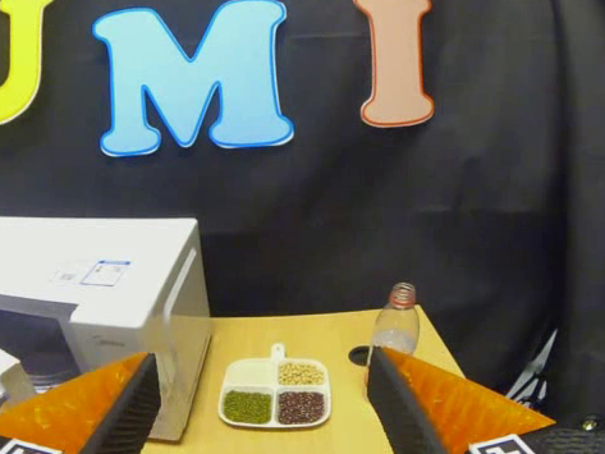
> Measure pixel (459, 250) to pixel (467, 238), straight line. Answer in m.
My estimate is 0.03 meters.
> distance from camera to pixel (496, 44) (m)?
About 0.66 meters.
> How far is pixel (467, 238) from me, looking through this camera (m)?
Its depth is about 0.80 meters.
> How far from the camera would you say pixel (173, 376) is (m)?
The depth is 0.47 meters.
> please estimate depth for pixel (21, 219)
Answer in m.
Approximately 0.58 meters.
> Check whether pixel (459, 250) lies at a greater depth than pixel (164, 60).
Yep.
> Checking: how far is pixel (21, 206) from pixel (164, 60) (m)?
About 0.44 meters, straight-line.
